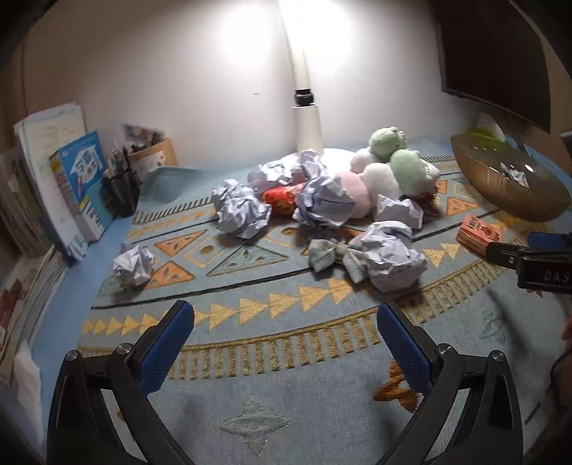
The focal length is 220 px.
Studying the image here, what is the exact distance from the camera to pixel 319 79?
0.355 meters

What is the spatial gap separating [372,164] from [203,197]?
0.280m

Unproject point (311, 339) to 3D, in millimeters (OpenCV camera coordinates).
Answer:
(21, 73, 146)

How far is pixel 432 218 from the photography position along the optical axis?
226 mm

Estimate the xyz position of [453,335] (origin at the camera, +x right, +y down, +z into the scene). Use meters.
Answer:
(0.129, 0.073, 0.117)

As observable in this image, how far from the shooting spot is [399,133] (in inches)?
8.00

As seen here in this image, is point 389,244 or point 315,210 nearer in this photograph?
point 389,244

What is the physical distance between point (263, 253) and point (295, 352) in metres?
0.113

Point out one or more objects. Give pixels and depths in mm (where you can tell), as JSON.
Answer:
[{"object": "gold wire bowl", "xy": [501, 193]}, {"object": "red snack packet", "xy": [281, 200], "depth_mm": 246}, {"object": "lone ball", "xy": [134, 263], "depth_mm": 190}, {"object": "dark monitor", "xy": [497, 54]}, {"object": "pen holder", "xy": [122, 190], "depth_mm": 356}, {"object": "pink box", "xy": [479, 231]}]

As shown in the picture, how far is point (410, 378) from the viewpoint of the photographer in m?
0.064

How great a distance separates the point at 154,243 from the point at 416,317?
0.326 meters

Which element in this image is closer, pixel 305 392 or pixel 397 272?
pixel 305 392

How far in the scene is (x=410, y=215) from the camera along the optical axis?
200 millimetres

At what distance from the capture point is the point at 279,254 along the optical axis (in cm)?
22.2

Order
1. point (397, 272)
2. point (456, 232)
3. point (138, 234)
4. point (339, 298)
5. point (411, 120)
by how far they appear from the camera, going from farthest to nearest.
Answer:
1. point (411, 120)
2. point (138, 234)
3. point (456, 232)
4. point (339, 298)
5. point (397, 272)

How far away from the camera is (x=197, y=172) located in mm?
400

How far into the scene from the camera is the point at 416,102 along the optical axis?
0.389 m

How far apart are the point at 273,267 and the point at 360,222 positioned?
0.374ft
